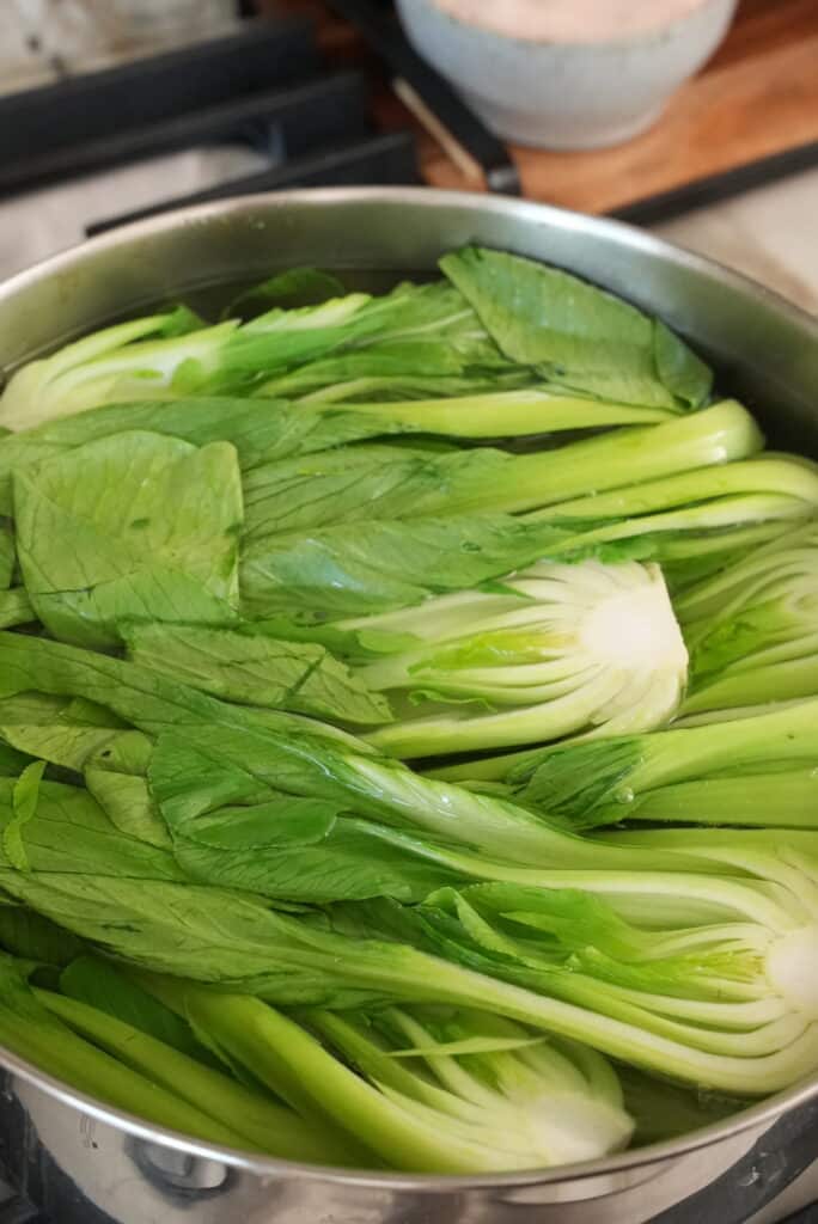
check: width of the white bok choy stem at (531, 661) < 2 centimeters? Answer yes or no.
No

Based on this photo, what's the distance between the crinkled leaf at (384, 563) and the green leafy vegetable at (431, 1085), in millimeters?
Approximately 155 millimeters

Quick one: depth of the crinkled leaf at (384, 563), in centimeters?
Approximately 54.4 centimeters

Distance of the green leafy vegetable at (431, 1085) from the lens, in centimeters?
Approximately 48.1 centimeters

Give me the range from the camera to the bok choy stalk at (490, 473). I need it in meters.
Approximately 0.576 meters

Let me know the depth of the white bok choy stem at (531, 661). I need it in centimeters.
Approximately 55.1 centimeters

